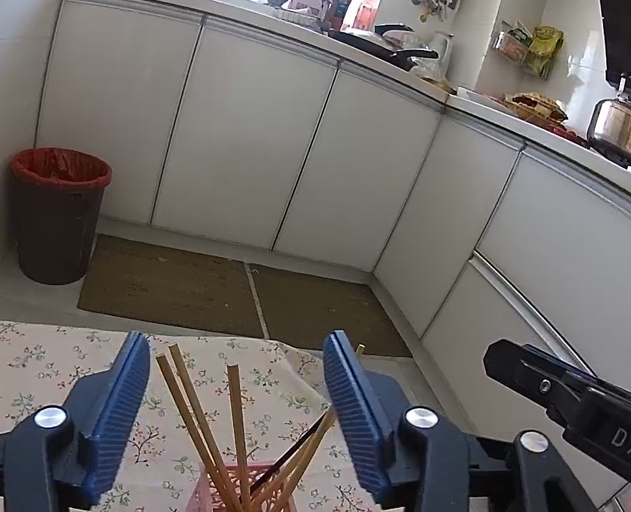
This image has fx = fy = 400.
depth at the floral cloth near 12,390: 34 cm
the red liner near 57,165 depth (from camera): 89 cm
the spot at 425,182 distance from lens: 129 cm
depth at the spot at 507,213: 96 cm
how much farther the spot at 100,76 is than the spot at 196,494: 58 cm
